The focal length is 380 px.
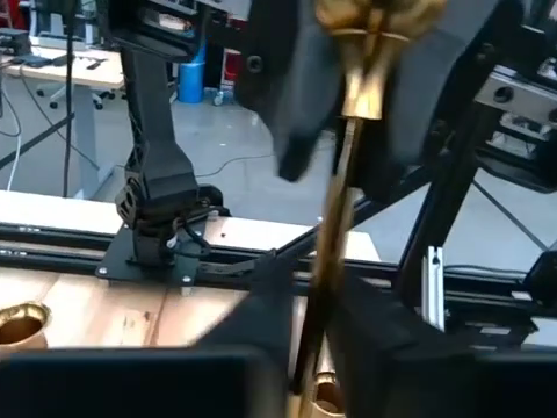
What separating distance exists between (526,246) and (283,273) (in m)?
2.98

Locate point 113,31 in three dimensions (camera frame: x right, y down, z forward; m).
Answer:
(-0.064, -0.069, 0.144)

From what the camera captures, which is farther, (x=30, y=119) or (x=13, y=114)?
(x=30, y=119)

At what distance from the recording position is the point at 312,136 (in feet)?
0.25

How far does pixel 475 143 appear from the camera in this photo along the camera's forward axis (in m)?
0.15

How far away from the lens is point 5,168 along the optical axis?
2.29m

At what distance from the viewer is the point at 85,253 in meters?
0.53

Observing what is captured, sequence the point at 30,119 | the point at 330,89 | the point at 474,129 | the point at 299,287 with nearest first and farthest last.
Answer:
the point at 330,89, the point at 474,129, the point at 299,287, the point at 30,119

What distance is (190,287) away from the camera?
48.9 cm

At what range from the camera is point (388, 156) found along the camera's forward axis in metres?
0.07

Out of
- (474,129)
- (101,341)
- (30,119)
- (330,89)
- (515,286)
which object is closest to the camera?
(330,89)

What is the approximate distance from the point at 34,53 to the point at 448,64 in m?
2.13

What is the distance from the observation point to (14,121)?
275.3cm

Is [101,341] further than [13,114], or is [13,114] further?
[13,114]

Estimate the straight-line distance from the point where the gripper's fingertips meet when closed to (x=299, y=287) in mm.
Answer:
427

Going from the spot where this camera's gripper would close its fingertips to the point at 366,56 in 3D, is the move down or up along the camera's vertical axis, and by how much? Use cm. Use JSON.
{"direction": "up", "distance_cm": 5.2}

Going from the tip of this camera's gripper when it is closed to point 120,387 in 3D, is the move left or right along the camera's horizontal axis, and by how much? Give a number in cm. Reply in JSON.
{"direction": "left", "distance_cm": 2.4}

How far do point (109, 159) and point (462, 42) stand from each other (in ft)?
8.74

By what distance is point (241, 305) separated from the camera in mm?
74

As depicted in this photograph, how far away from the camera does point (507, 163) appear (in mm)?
152

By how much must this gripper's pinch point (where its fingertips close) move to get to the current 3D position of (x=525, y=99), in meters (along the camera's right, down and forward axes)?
(0.076, -0.058, 0.020)

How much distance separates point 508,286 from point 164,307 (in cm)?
53.5

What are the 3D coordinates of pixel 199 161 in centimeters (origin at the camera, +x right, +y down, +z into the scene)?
(-59.5, -35.1, 280.7)

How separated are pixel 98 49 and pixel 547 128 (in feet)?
8.03

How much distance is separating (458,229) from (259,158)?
1.59m

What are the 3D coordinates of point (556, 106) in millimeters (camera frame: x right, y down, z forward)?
(95, -35, 128)

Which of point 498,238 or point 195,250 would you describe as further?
point 498,238
